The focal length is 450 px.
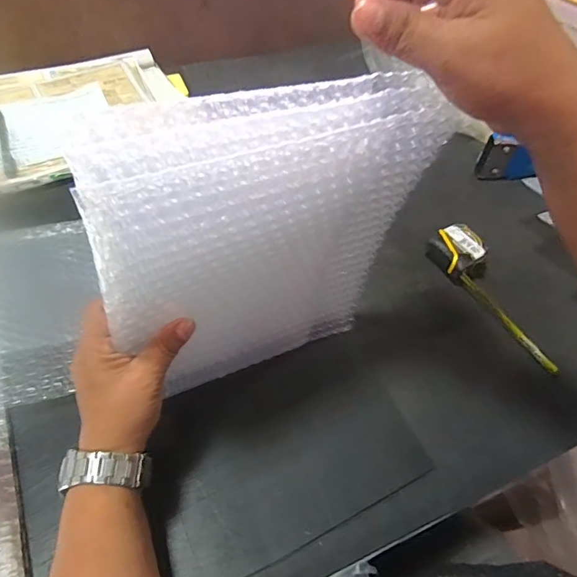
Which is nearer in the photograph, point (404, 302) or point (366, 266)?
point (366, 266)

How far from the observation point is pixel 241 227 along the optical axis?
0.254 meters

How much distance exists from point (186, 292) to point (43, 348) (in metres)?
0.219

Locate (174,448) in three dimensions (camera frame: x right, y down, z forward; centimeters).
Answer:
(-9.7, 13.5, 36.7)

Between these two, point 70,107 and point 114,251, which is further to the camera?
point 70,107

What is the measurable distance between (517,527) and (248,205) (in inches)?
25.37

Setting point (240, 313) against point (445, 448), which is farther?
point (445, 448)

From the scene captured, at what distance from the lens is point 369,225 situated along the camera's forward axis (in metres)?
0.352

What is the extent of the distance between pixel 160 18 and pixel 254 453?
0.766 m

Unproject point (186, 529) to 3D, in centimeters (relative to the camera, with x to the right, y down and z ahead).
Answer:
(-8.0, 18.7, 33.4)

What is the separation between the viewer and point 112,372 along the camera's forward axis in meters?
0.288

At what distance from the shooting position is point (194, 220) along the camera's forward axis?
0.224 m

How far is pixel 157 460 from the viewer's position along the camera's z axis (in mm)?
355

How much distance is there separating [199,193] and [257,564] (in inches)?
10.97

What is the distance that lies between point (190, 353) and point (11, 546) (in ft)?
0.630

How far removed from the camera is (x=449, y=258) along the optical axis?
51.0cm

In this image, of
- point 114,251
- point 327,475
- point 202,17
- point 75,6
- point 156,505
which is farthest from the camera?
point 202,17

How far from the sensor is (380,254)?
54.6cm

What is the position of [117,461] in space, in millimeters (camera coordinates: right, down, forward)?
(-113, 113, 282)

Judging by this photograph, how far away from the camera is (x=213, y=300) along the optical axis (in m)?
0.321

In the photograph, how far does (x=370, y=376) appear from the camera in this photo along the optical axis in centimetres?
43.9

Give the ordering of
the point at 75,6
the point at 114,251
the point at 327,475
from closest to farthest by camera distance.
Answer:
the point at 114,251 < the point at 327,475 < the point at 75,6

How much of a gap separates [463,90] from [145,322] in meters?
0.224
